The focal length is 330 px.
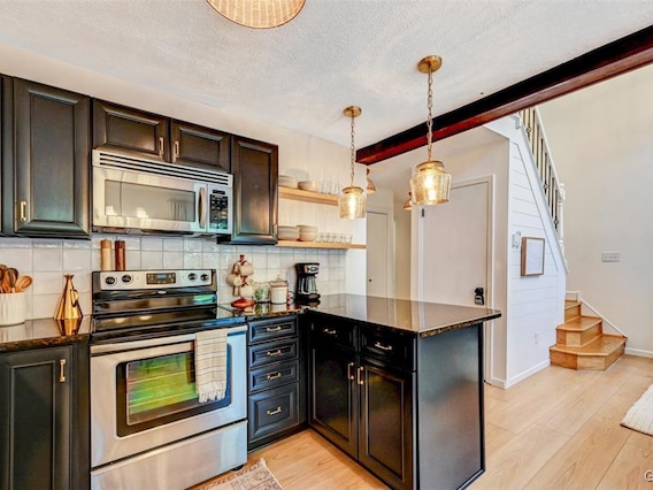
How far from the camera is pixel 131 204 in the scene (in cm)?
197

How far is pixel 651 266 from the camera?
14.6ft

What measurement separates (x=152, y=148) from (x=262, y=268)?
1274 mm

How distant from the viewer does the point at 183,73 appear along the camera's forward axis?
2.15m

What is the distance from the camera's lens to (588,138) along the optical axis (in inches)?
197

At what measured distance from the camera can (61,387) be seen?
1.53 meters

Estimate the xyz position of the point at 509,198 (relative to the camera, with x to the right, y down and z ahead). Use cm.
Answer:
(188, -48, 344)

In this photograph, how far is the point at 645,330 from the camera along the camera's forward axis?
4.50 meters

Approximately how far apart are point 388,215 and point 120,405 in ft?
14.8

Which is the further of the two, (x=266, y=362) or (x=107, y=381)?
(x=266, y=362)

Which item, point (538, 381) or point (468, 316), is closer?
point (468, 316)

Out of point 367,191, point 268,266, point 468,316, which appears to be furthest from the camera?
point 367,191

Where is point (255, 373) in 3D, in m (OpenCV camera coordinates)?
(-0.48, 0.86, 2.21)

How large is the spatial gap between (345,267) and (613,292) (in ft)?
13.3

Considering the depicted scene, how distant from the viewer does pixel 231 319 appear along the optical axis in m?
2.05

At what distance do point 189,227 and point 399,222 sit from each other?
4425 millimetres

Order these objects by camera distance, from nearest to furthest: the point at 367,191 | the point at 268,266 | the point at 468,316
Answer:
the point at 468,316 < the point at 268,266 < the point at 367,191

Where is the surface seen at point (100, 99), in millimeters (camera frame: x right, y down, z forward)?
(-1384, -890, 1974)

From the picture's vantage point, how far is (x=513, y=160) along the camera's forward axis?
350 cm

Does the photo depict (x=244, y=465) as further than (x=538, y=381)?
No

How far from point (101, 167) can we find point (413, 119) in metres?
2.38

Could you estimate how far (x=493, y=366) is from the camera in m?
3.53

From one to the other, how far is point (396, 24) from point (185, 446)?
256 centimetres
